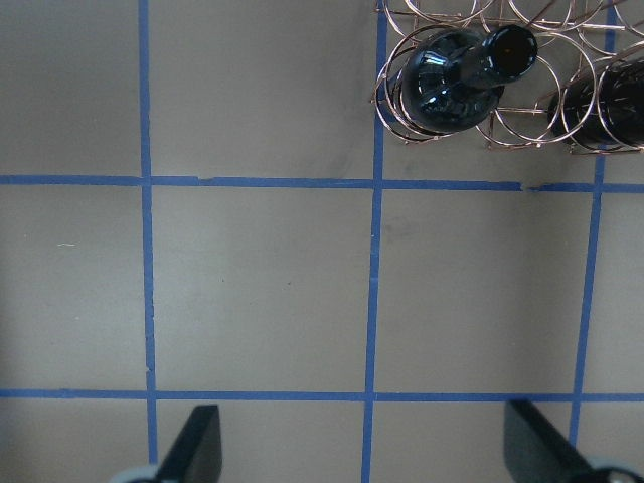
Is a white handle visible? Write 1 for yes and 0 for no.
0
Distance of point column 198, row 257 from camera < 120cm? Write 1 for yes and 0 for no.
1
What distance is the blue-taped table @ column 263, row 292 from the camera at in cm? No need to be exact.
About 51cm
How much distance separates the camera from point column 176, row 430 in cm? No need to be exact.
About 53cm
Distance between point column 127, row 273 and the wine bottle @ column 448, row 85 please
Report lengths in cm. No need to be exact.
About 38cm
